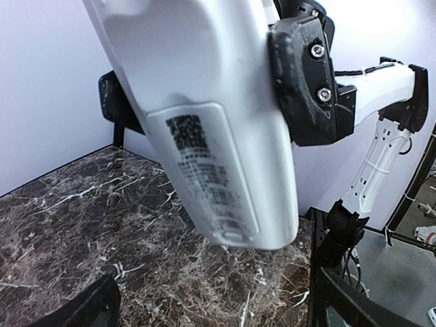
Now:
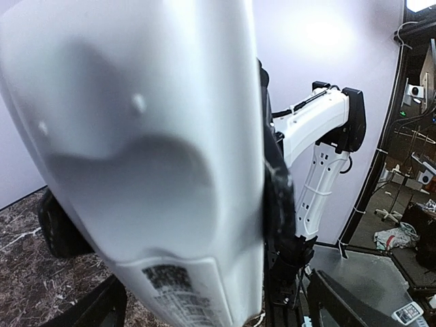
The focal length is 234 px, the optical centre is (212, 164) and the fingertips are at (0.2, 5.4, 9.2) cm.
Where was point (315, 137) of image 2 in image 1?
[382, 103]
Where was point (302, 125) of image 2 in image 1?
[372, 86]
